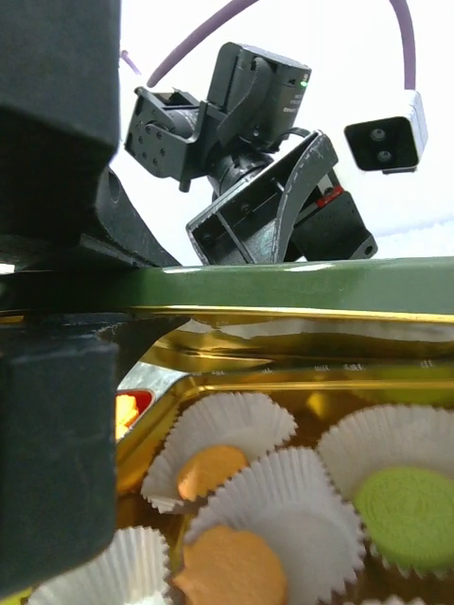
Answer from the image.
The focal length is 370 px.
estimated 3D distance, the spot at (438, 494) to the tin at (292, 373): 10.0 cm
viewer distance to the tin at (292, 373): 23.8 cm
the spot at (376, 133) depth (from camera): 23.5 cm
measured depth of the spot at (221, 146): 31.3 cm
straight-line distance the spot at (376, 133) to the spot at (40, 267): 22.7 cm
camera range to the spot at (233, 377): 25.2 cm
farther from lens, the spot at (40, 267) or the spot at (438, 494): the spot at (438, 494)
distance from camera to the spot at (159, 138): 32.5 cm
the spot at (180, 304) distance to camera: 9.0 cm
